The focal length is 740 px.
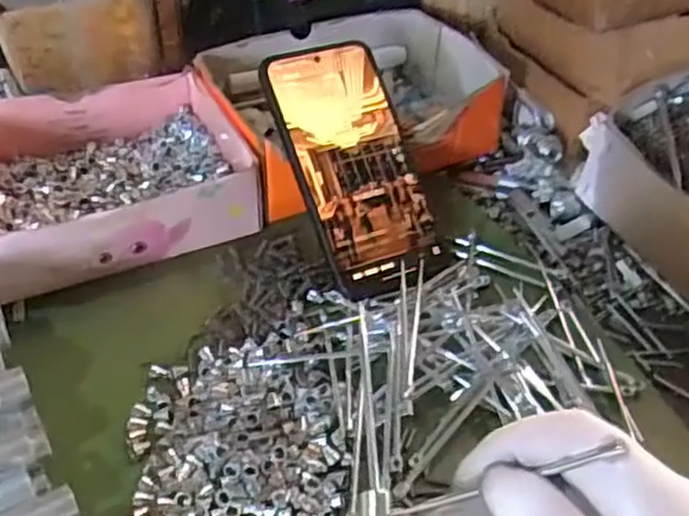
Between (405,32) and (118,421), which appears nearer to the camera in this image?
(118,421)

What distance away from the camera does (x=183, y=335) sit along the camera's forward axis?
1.372 feet

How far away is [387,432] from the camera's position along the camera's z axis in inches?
14.36

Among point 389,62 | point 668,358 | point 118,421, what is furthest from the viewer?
point 389,62

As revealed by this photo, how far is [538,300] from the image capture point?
1.420 feet

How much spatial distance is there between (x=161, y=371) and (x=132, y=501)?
0.245 ft

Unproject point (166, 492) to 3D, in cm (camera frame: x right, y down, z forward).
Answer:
(-8.4, 11.1, 34.6)

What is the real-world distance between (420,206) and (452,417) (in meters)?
0.141

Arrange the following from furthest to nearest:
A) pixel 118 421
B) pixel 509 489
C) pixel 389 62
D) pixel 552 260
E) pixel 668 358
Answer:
pixel 389 62 → pixel 552 260 → pixel 668 358 → pixel 118 421 → pixel 509 489

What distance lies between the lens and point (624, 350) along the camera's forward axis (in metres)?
0.422

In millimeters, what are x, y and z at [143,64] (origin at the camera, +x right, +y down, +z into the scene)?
(-145, -139, 528)

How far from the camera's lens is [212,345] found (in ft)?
1.348

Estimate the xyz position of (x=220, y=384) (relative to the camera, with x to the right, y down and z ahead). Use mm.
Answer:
(-66, 67, 391)

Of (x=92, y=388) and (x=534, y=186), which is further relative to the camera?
(x=534, y=186)

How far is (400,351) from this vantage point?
15.22 inches

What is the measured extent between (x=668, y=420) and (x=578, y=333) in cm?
6.4

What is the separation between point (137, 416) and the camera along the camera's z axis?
1.243ft

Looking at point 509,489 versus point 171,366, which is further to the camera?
point 171,366

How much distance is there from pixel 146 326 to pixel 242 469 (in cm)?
11.3

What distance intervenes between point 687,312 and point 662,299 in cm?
1.6

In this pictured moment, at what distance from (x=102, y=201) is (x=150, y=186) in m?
0.032

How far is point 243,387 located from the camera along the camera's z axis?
0.390m

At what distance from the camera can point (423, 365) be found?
1.280 feet
